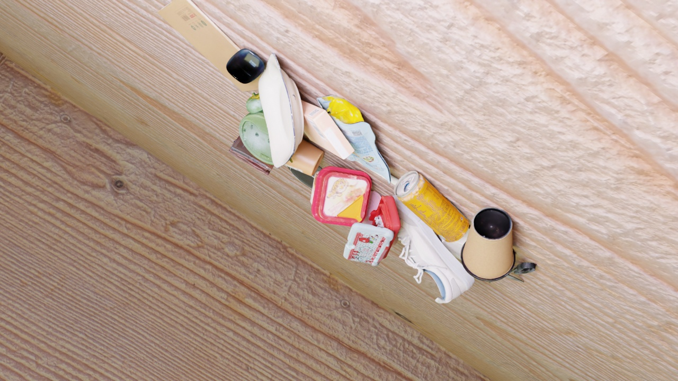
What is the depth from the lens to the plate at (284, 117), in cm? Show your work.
Opposite edges: (271, 54), (291, 157)
True size across the view: about 17.2 cm
Size in the image = sqrt((291 - 271)^2 + (157 - 54)^2) = 105 px
Focal length: about 490 px
Depth = focal length * true size / size in the image = 490 * 17.2 / 105 = 80.3 cm
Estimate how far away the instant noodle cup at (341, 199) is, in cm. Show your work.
Opposite edges: (311, 197), (370, 196)
True size across the view: about 12.4 cm
Size in the image = sqrt((370 - 311)^2 + (197 - 196)^2) = 59 px
Depth = focal length * true size / size in the image = 490 * 12.4 / 59 = 103.0 cm
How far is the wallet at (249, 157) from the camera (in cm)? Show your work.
Opposite edges: (233, 142), (269, 174)
True size across the view: about 10.7 cm
Size in the image = sqrt((269 - 233)^2 + (174 - 142)^2) = 48 px
Depth = focal length * true size / size in the image = 490 * 10.7 / 48 = 109.2 cm
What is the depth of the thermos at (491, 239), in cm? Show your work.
Opposite edges: (488, 207), (488, 280)
True size across the view: about 12.2 cm
Size in the image = 280 - 207 = 73 px
Depth = focal length * true size / size in the image = 490 * 12.2 / 73 = 81.9 cm
